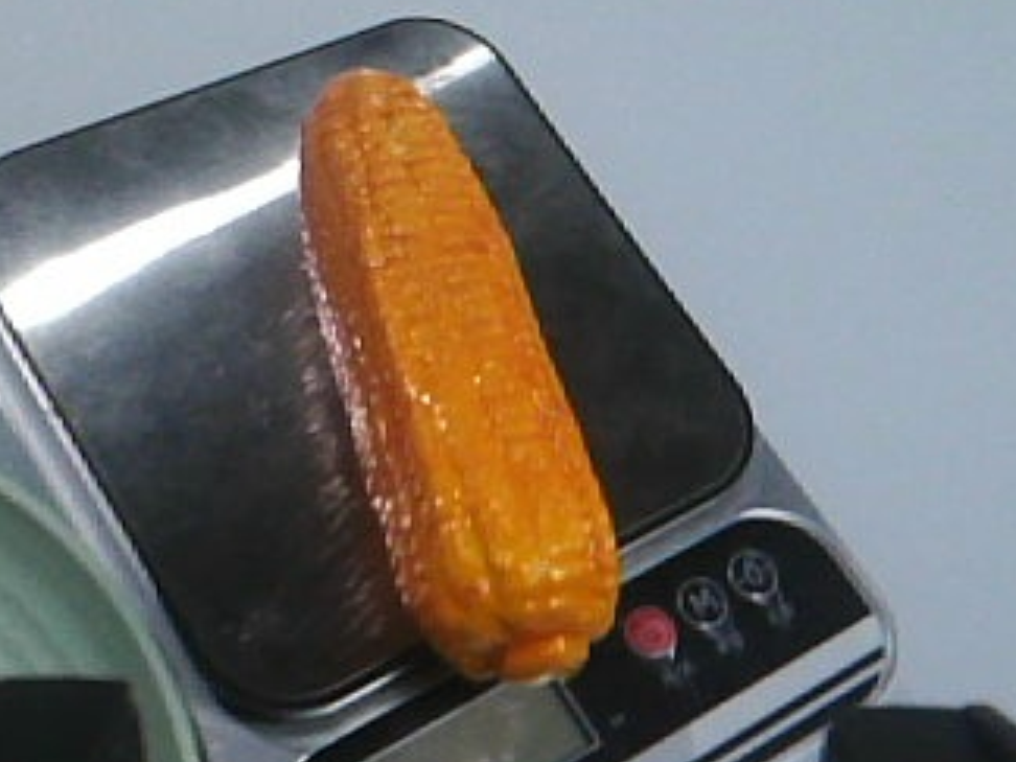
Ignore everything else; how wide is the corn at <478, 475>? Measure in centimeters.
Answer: 4.0 cm
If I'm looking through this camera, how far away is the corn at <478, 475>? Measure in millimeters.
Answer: 278 mm
